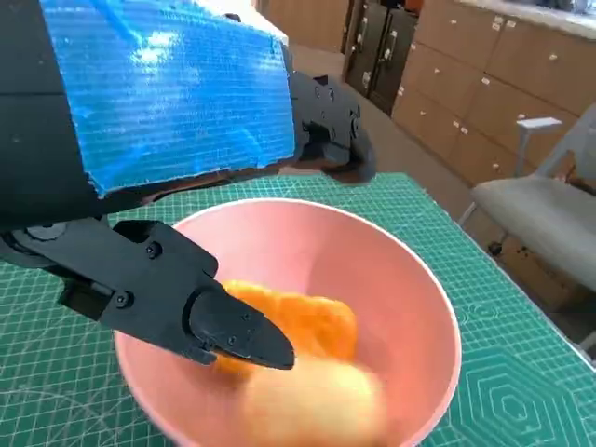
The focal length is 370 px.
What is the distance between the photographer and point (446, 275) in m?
0.39

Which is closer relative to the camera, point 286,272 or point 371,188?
point 286,272

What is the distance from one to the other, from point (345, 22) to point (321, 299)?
12.885ft

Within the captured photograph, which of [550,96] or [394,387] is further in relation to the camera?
[550,96]

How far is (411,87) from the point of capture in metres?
2.41

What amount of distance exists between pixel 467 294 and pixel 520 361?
77 mm

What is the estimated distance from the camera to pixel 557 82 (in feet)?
4.95

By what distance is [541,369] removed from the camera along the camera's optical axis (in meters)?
0.31

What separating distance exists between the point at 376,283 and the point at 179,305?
0.20 metres

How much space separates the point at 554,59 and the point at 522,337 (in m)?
1.67

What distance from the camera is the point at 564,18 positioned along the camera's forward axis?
1.50 metres

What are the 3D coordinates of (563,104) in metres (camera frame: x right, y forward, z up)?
(1.101, 1.490, 0.499)

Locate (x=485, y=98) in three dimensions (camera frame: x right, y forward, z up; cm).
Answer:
(96.6, 185.3, 65.3)

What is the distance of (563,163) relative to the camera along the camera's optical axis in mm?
1345

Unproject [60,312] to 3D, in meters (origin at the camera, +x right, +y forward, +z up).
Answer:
(-0.190, 0.291, -0.070)

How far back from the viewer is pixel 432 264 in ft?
1.31

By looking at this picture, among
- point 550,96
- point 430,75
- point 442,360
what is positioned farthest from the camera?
point 430,75

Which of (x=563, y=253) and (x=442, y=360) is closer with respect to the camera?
(x=442, y=360)

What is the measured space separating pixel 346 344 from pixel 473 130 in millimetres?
2018

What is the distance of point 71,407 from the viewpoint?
9.32 inches

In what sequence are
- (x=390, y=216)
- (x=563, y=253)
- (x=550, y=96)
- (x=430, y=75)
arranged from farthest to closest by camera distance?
(x=430, y=75), (x=550, y=96), (x=563, y=253), (x=390, y=216)

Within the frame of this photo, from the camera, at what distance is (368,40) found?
2923 millimetres

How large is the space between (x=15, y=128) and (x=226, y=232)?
22.8cm
